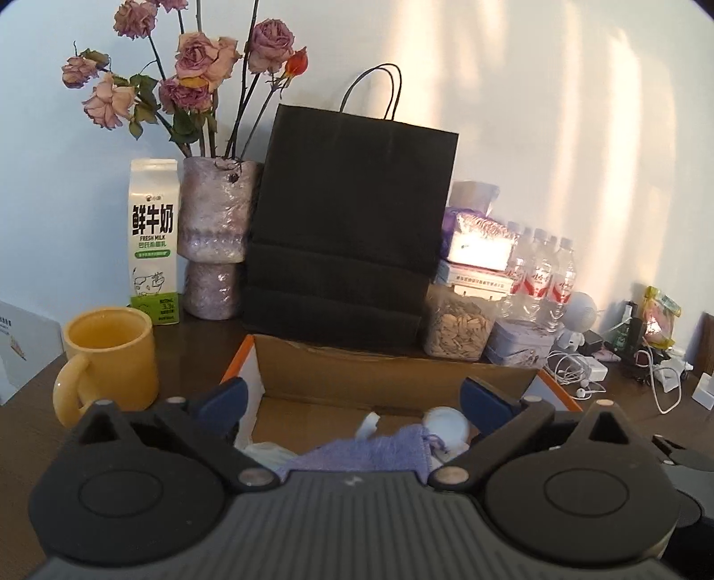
Query: Along the viewing direction, how far away is the lavender cloth at (357,454)?
Result: 0.242 m
Query: Along the viewing direction, how far away is the point at (487,307)?
Result: 0.473 m
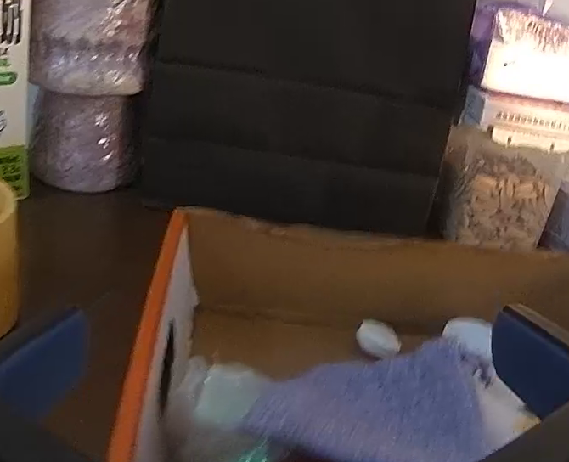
Query: Along the viewing direction, how far away is the cardboard box at (380,267)?
Result: 0.409 m
Query: Along the viewing direction, how far away is the purple cloth at (371,408)?
Result: 0.278 m
